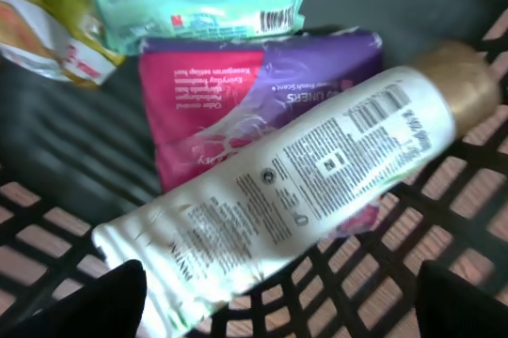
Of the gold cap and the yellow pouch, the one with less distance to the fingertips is the gold cap.
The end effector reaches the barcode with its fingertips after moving 45 mm to the right, 35 mm up and 65 mm forward.
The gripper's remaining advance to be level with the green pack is 111 mm.
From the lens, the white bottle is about 144 mm away.
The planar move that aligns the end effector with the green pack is 40 mm to the left and 75 mm up.
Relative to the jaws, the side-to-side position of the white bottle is 9 mm to the right.
